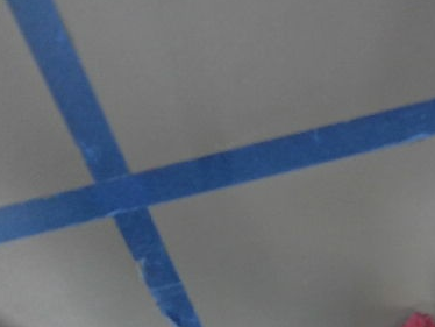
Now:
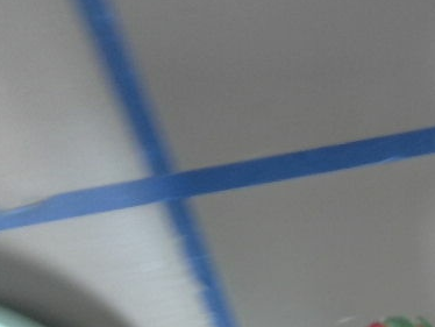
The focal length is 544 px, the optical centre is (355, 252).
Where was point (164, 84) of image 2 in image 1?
[92, 47]
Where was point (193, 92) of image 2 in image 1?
[136, 57]
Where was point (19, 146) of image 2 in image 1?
out of view
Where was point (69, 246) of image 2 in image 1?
out of view
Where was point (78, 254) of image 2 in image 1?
[3, 294]
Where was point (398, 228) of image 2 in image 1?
[431, 230]
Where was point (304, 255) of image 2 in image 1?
[307, 274]
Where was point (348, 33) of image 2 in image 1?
out of view
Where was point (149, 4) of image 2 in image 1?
out of view
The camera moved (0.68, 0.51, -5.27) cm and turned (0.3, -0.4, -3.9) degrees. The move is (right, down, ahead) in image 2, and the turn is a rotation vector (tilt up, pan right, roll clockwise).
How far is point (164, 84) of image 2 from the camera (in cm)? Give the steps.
Match in image 1: (92, 47)
Lens distortion: small
Without the rotation = (92, 47) rotated by (-0.3, 0.4, 3.9) degrees = (112, 34)
Disparity in x = 112 - 164 = -52 px
Pixels from centre = 112 - 355 = -243 px
Depth = (focal length * move right - pixels from centre * move ahead) / disparity = (544 * 0.68 - (-243) * (-5.27)) / (-52) = (369.92 - 1280.61) / (-52) = -910.69 / (-52) = 17.5 cm
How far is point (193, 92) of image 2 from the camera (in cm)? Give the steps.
Match in image 1: (136, 57)
Lens distortion: small
Without the rotation = (136, 57) rotated by (-0.3, 0.4, 3.9) degrees = (154, 46)
Disparity in y = 46 - 92 = -46 px
Pixels from centre = 46 - 252 = -206 px
Depth = (focal length * move down - pixels from centre * move ahead) / disparity = (544 * 0.51 - (-206) * (-5.27)) / (-46) = (277.44 - 1085.62) / (-46) = -808.18 / (-46) = 17.6 cm
